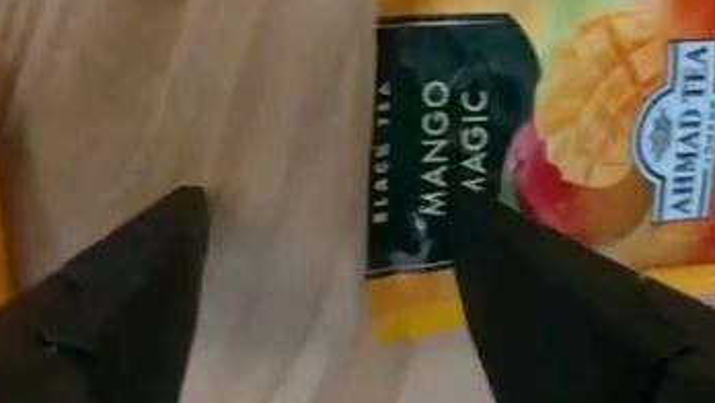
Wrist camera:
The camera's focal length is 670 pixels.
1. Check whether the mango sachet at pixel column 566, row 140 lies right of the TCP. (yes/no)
yes
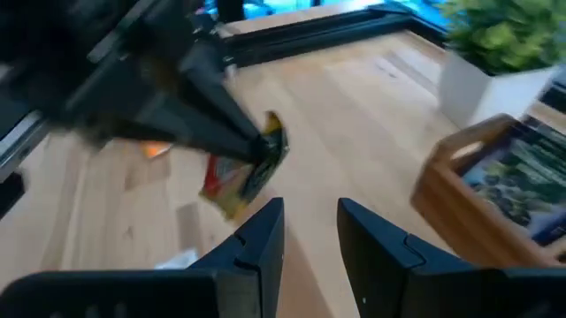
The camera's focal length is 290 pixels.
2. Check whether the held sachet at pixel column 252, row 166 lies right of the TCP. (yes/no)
no
